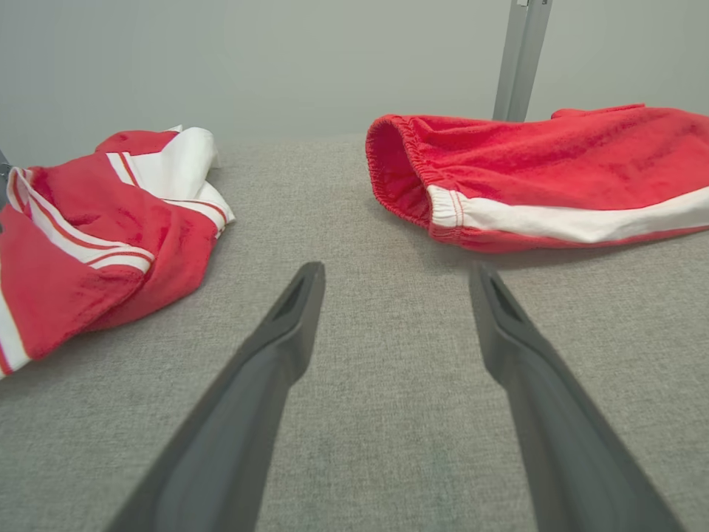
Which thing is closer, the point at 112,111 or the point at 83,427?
the point at 83,427

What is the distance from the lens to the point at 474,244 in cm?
20.6

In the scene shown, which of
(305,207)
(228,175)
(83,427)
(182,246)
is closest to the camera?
(83,427)

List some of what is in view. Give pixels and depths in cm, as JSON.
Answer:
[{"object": "garment", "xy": [83, 228], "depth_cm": 23.9}]

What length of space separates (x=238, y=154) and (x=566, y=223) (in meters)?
0.318

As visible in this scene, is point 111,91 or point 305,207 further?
point 111,91

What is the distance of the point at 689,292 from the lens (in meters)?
0.191

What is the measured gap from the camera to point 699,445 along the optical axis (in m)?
0.141

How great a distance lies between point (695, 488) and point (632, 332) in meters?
0.073

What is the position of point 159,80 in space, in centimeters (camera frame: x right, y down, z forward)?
(-33.9, -32.5, 63.9)

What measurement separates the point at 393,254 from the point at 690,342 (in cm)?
17.1

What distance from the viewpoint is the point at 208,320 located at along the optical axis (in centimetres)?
20.9

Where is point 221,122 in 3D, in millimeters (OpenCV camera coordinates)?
(-248, -271, 687)

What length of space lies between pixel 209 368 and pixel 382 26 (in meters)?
0.615

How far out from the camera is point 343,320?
20.1 centimetres

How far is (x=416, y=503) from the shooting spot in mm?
140

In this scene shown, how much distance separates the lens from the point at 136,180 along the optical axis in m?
0.297

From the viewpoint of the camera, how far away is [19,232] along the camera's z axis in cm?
23.7
